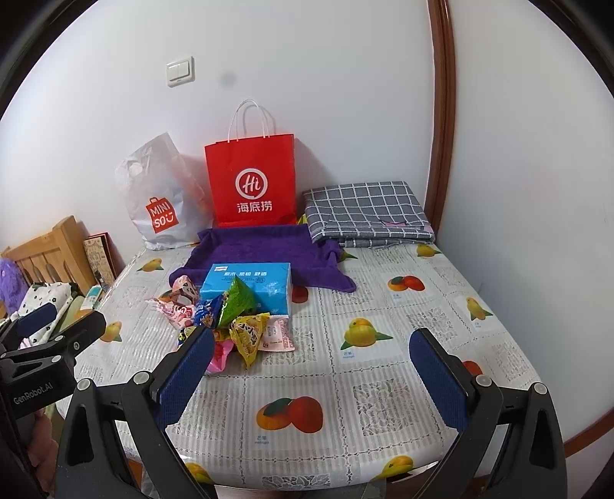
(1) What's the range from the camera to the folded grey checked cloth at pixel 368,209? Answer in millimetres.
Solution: 662 mm
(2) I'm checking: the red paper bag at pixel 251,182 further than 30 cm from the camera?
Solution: yes
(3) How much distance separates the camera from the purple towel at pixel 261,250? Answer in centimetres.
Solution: 58.9 cm
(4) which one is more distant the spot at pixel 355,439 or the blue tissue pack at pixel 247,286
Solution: the blue tissue pack at pixel 247,286
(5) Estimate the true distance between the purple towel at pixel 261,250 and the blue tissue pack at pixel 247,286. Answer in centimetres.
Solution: 23.1 cm
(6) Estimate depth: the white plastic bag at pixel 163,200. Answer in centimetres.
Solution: 52.9 cm
